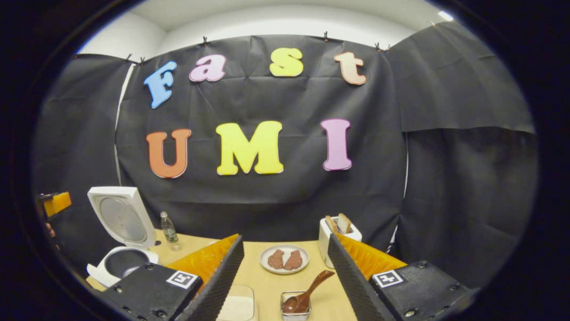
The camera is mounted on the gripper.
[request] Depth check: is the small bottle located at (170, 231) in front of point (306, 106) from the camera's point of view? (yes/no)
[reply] yes
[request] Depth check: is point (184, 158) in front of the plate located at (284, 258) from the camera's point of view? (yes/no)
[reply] no
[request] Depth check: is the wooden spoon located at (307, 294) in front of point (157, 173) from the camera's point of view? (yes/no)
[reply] yes
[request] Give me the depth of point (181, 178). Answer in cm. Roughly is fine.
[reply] ~82 cm
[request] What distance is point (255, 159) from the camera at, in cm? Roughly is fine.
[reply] ~88 cm
